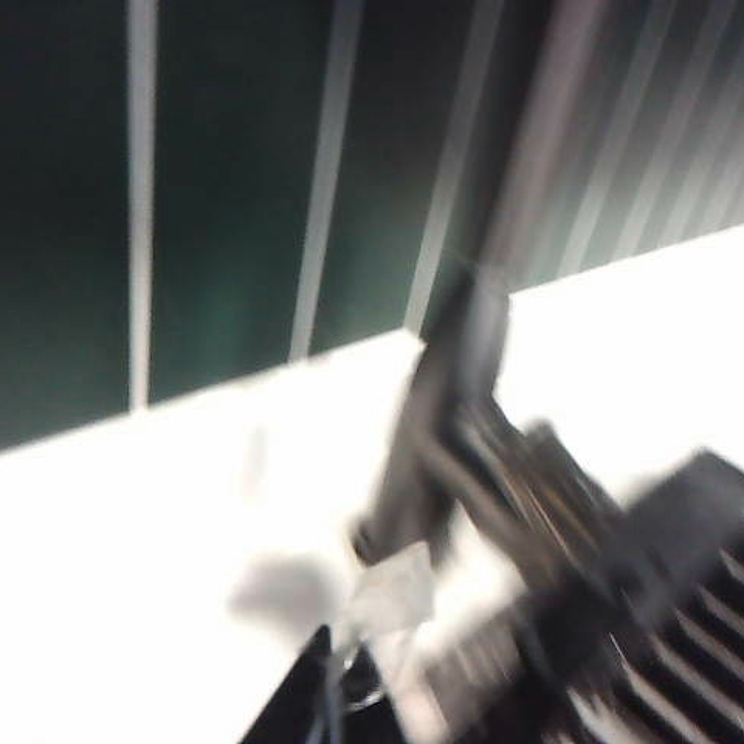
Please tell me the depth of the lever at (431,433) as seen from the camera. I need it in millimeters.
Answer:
269 millimetres
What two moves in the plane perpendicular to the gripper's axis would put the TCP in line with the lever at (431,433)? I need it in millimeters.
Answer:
Right: 18 millimetres, down: 71 millimetres
